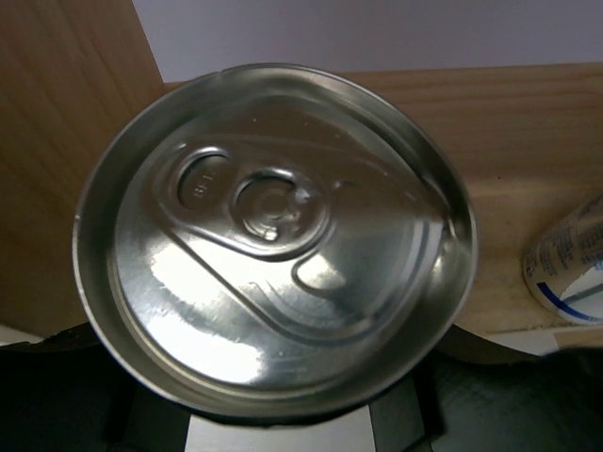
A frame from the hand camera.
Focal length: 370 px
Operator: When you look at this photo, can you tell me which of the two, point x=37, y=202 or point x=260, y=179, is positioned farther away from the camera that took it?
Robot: point x=37, y=202
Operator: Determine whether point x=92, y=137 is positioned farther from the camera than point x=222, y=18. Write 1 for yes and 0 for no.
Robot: 0
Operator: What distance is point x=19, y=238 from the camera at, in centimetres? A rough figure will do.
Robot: 11cm
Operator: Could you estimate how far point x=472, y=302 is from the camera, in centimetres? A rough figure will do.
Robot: 20cm
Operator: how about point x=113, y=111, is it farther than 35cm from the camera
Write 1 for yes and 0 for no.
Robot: 0
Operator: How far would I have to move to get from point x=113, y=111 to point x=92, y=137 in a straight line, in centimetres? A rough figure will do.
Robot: 3cm
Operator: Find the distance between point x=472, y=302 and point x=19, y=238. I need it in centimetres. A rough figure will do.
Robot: 20cm
